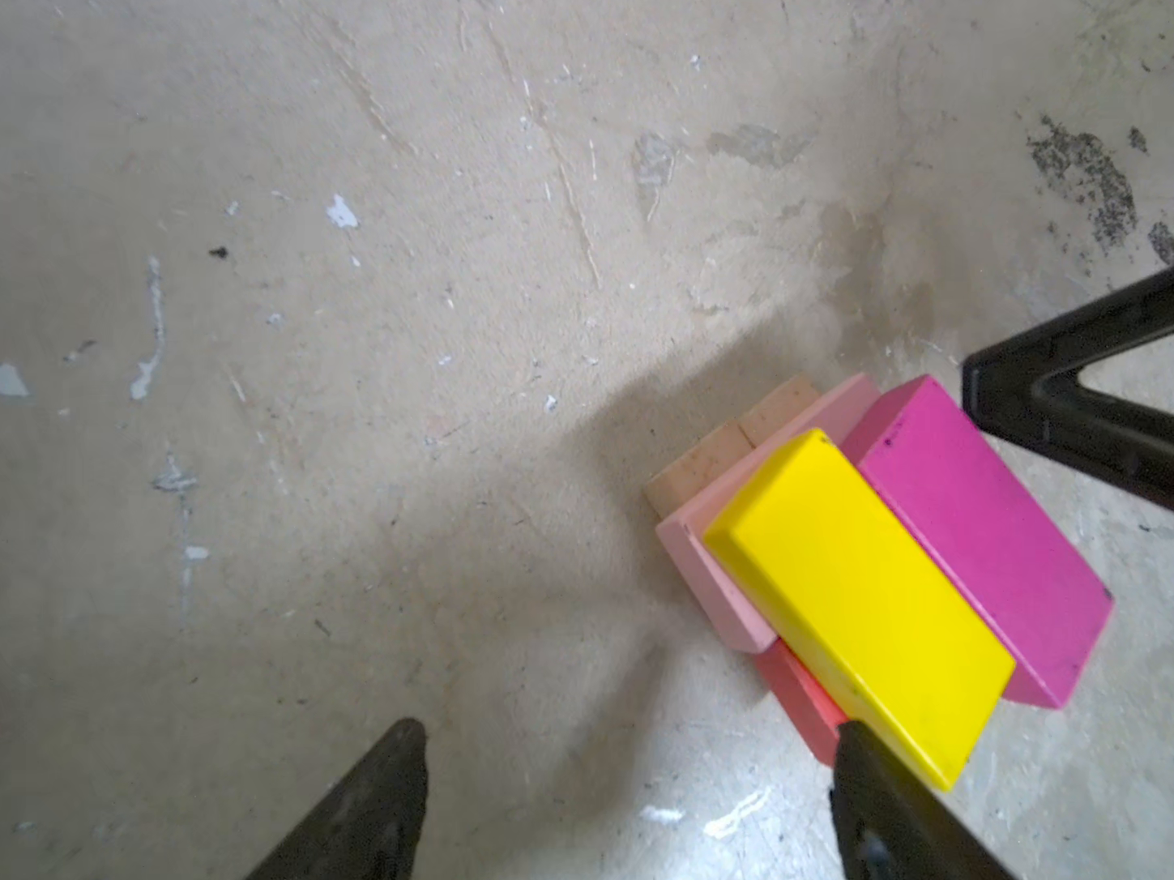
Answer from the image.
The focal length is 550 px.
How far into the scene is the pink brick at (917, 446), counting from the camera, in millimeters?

110 mm.

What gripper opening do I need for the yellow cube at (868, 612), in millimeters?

31 mm.

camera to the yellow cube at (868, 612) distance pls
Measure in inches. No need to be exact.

4 in.

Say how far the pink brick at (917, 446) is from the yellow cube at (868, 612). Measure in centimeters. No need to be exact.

3 cm.

